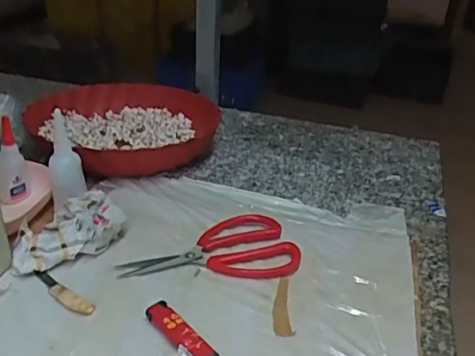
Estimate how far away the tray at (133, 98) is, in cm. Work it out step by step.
Edge pixels: (22, 122), (220, 122)
Actual span ≈ 26.2 cm
Apparent span = 220 - 22 = 198 px
Focal length ≈ 520 px
Distance = focal length · actual span / apparent span = 520 · 26.2 / 198 = 68.8 cm
